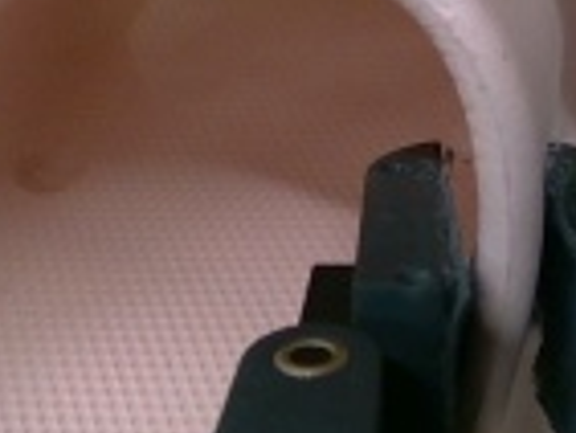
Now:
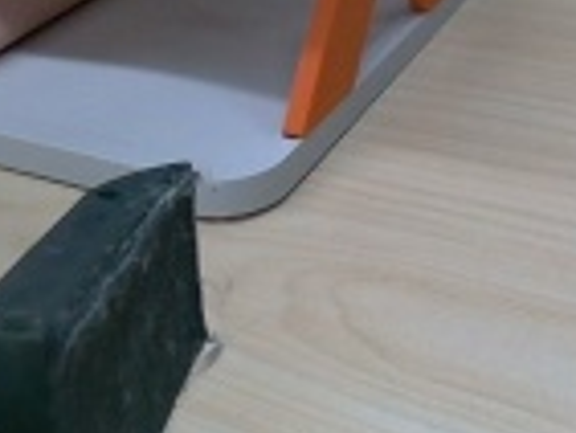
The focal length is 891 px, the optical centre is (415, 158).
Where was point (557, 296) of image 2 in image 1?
out of view
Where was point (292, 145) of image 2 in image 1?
out of view
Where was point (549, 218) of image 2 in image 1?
out of view
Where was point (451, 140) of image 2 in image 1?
out of view
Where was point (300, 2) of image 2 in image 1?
out of view
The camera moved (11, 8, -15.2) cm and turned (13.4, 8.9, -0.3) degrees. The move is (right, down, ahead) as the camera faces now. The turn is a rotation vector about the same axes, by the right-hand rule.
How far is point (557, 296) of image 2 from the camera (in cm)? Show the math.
Match in image 1: out of view, so can't triangulate
Depth by eye ≈ 23.1 cm
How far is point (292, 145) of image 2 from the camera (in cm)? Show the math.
Match in image 1: out of view, so can't triangulate
Depth by eye ≈ 26.6 cm
